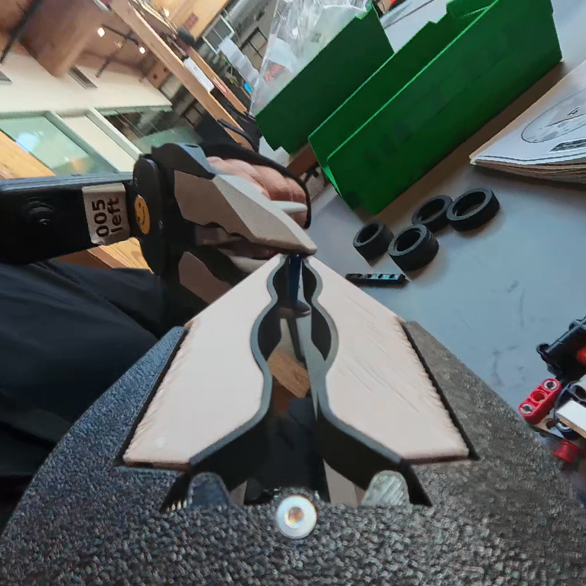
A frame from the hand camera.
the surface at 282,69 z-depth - 27.7 in
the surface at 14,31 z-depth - 151.1 in
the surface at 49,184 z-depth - 7.7 in
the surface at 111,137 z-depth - 182.7 in
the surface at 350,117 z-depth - 22.6 in
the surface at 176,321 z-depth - 15.8 in
